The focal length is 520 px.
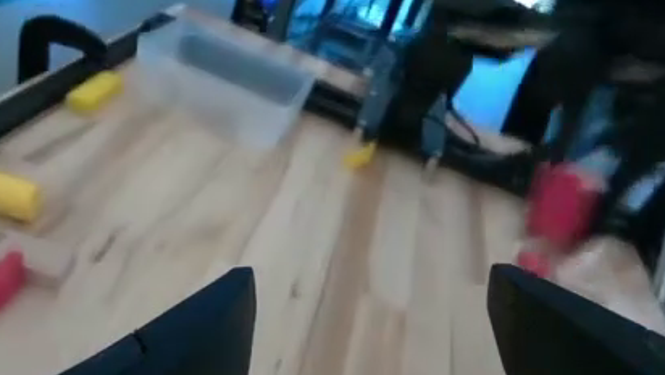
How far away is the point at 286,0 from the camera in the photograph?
2.09m

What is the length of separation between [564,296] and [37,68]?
65.4 centimetres

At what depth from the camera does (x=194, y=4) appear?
318.8 cm

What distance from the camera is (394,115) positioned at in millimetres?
711

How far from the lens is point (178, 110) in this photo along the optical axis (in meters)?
0.60

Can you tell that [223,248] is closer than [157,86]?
Yes

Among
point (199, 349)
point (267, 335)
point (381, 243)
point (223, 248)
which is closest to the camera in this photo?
point (199, 349)

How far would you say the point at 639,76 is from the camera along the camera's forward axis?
208mm

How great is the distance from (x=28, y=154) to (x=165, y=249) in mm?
162

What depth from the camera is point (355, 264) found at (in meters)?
0.50

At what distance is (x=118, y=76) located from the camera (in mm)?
594

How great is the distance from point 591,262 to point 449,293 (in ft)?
0.83

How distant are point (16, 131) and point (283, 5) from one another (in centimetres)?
176.8

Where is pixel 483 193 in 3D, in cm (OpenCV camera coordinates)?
(20.2, 0.8, 70.4)

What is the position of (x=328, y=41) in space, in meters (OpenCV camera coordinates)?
(-0.024, -0.814, 2.940)

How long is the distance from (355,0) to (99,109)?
9.908 feet

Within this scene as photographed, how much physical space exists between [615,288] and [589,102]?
0.50 metres

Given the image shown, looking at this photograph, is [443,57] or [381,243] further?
[443,57]

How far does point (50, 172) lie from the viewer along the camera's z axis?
459mm

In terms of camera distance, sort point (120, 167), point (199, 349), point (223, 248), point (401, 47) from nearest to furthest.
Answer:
1. point (199, 349)
2. point (223, 248)
3. point (120, 167)
4. point (401, 47)

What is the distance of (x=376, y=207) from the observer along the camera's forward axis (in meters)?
0.59

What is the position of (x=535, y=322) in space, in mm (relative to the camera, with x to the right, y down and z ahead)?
(33, 22, 86)
